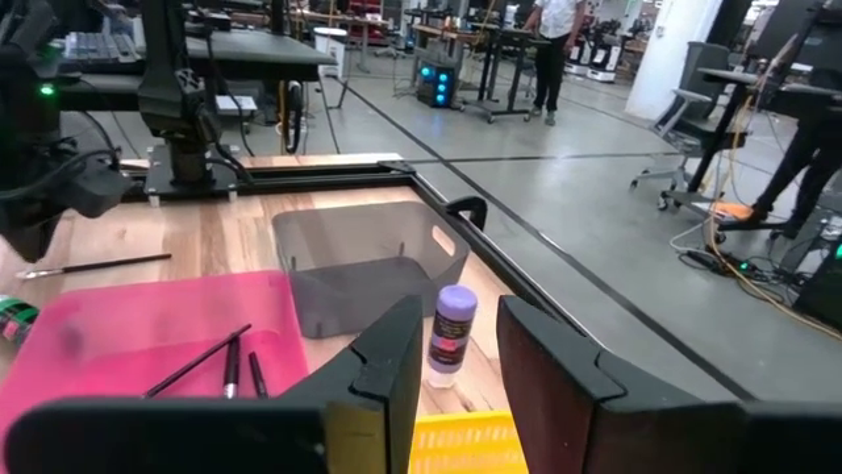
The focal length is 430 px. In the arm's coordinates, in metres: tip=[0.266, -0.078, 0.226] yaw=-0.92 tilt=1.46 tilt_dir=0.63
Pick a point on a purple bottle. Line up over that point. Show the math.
Purple bottle: pixel (457, 298)
Spot straight below the gripper: below the picture
Error right in the picture ≈ 0.037 m
Error up in the picture ≈ 0.207 m
Picture right, in the arm's axes = (cos(yaw), sin(yaw)) = (cos(-0.92), sin(-0.92)) = (0.606, -0.796)
Picture up, in the arm's axes = (-sin(yaw), cos(yaw)) = (0.796, 0.606)
Move = error right * picture right + error up * picture up = 0.037 * (0.606, -0.796) + 0.207 * (0.796, 0.606) = (0.187, 0.096) m
Target = tip + move = (0.266, -0.078) + (0.187, 0.096) = (0.453, 0.018) m
Distance to move = sqrt(0.187^2 + 0.096^2) = 0.210 m
Lined up before moving (within 0.02 m)? 0.210 >= 0.02, so no
